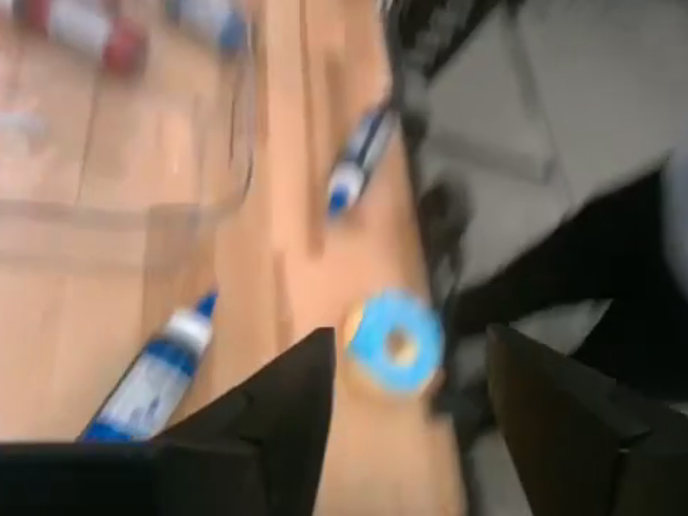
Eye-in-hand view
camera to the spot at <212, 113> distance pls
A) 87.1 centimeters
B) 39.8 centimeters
B)
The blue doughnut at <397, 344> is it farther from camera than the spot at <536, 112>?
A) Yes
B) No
B)
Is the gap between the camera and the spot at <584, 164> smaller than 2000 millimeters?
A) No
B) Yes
A)
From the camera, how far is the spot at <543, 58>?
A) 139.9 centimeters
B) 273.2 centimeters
B)
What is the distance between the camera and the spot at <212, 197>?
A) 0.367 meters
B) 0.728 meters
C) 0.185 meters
A)
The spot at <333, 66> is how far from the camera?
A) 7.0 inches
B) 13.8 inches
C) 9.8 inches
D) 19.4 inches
D)
